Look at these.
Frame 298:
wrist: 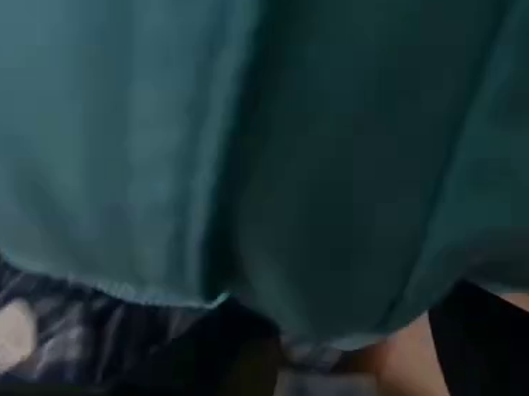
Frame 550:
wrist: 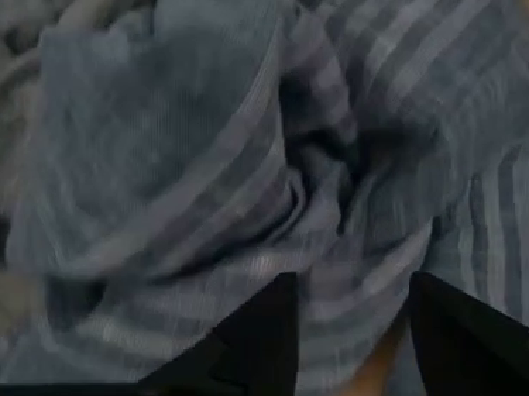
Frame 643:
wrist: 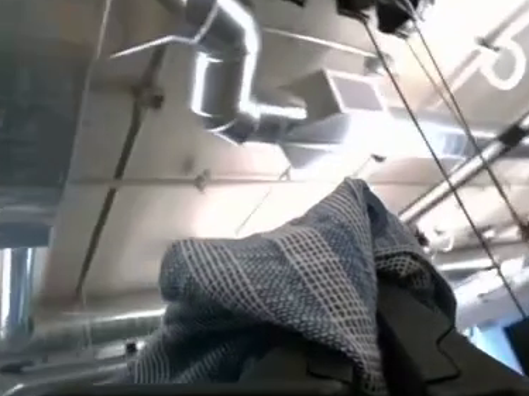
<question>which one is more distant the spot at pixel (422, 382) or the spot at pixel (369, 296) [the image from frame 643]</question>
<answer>The spot at pixel (369, 296).</answer>
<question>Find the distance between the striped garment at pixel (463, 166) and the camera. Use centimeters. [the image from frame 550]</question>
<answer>18.5 centimetres.</answer>
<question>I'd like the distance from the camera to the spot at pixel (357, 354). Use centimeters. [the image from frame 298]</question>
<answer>26.2 centimetres.</answer>
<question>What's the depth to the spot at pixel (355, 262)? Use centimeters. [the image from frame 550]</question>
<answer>19.8 centimetres.</answer>
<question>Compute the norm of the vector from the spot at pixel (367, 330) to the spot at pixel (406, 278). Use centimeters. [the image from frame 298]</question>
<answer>1.2 centimetres.</answer>
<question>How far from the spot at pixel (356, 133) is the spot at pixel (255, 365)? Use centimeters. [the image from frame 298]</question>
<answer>4.4 centimetres.</answer>
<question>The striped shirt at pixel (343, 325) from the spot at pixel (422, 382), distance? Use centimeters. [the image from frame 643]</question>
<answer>1.7 centimetres.</answer>
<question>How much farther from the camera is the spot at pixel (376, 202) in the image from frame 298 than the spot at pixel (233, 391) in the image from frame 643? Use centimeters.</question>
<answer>2.6 centimetres.</answer>
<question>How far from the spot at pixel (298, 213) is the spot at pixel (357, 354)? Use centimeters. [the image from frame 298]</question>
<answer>22.4 centimetres.</answer>
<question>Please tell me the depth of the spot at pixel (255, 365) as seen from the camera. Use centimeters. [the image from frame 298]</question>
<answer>7.7 centimetres.</answer>
